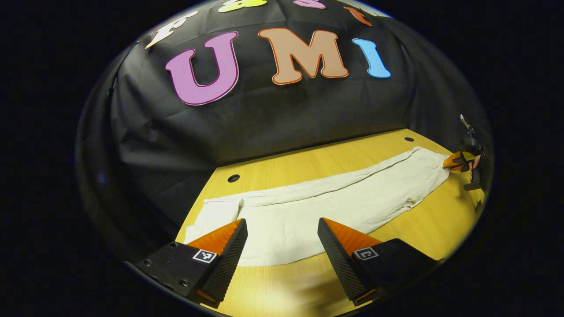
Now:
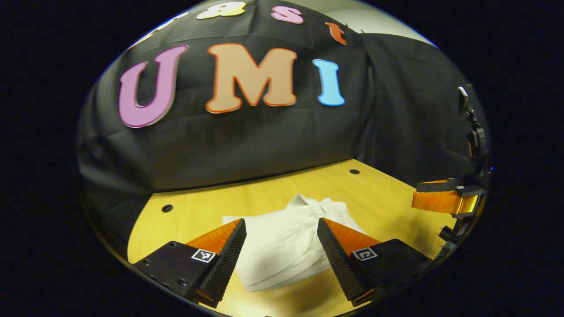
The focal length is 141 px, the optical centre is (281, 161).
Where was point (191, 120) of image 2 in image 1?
[256, 93]
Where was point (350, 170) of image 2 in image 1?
[405, 138]
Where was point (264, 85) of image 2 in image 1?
[318, 60]
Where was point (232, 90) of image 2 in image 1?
[292, 65]
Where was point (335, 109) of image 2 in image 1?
[385, 81]
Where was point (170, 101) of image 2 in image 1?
[236, 77]
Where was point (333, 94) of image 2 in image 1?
[379, 68]
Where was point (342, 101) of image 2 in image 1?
[388, 74]
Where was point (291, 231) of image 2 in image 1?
[361, 187]
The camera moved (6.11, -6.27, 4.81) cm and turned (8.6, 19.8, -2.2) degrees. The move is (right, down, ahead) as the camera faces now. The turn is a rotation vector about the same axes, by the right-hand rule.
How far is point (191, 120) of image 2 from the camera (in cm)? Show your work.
Same point in image 1: (256, 93)
Lens distortion: too large to triangulate
Depth by eye ~ 36.2 cm
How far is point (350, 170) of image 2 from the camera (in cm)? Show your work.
Same point in image 1: (405, 138)
Lens distortion: too large to triangulate
Depth by eye ~ 64.1 cm
